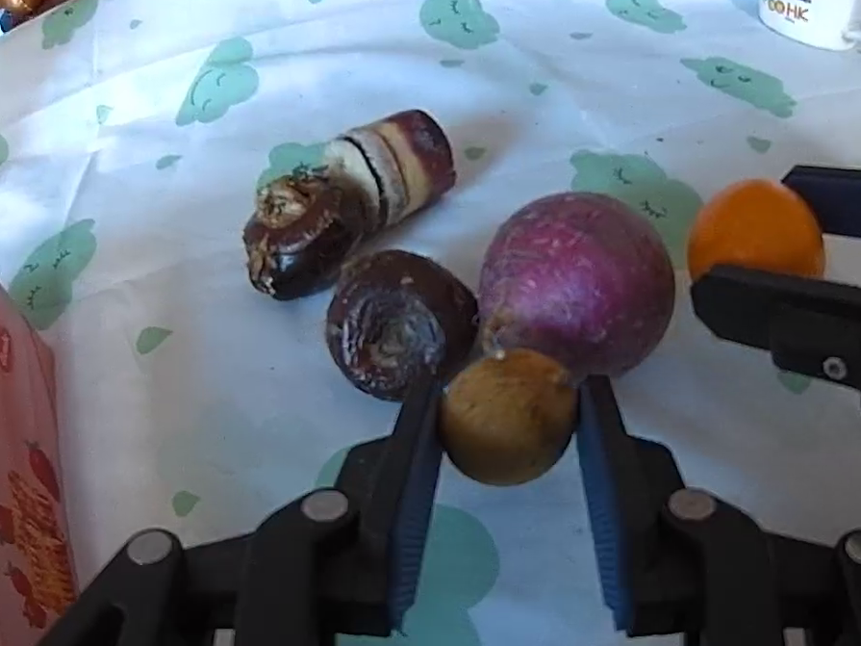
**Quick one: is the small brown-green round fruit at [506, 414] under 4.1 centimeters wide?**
yes

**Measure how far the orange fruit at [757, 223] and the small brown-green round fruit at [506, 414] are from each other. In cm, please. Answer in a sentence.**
As the crow flies, the orange fruit at [757, 223] to the small brown-green round fruit at [506, 414] is 7.0 centimeters.

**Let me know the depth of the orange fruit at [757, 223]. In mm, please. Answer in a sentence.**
The camera sees the orange fruit at [757, 223] at a depth of 125 millimeters.

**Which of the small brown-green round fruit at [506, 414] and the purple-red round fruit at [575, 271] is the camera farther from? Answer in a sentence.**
Checking the small brown-green round fruit at [506, 414] against the purple-red round fruit at [575, 271], the farther from the camera turns out to be the purple-red round fruit.

